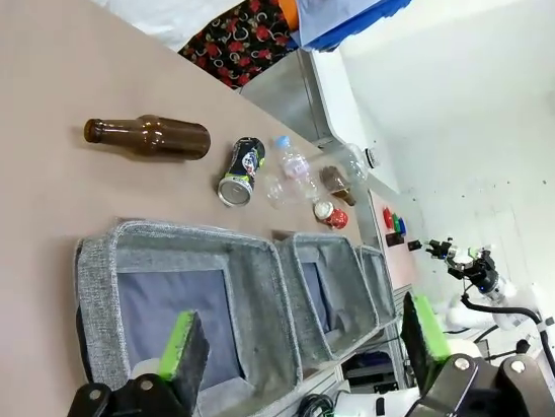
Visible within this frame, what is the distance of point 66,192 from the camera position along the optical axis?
1.119 ft

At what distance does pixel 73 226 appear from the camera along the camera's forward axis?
33.9cm

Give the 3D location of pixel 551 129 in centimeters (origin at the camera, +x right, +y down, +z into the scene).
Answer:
(271.5, -80.3, 287.5)

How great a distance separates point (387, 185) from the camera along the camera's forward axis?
102.55 inches

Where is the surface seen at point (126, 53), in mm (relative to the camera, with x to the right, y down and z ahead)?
(-220, -224, 468)

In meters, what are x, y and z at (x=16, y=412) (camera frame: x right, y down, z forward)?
(-0.224, 0.171, 0.219)

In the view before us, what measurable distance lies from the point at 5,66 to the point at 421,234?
3581 mm

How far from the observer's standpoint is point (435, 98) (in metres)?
2.87

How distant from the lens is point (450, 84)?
268.1 cm

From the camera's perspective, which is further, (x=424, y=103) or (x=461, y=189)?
(x=461, y=189)

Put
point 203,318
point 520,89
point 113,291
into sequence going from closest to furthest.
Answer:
point 113,291 → point 203,318 → point 520,89

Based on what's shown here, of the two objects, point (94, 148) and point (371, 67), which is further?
point (371, 67)

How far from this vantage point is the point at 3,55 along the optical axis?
28.9cm

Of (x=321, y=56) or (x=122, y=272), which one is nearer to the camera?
(x=122, y=272)

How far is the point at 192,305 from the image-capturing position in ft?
1.50

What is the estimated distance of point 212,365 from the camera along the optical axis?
0.46 metres

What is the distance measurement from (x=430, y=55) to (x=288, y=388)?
100.16 inches

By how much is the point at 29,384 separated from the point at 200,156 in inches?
14.57

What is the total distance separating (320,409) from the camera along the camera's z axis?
0.89m

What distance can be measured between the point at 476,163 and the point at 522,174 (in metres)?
0.48

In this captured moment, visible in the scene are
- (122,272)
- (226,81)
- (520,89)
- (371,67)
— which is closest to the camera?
(122,272)

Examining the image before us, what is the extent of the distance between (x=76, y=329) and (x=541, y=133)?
12.914 feet

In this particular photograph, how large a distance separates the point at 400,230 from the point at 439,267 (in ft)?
3.35
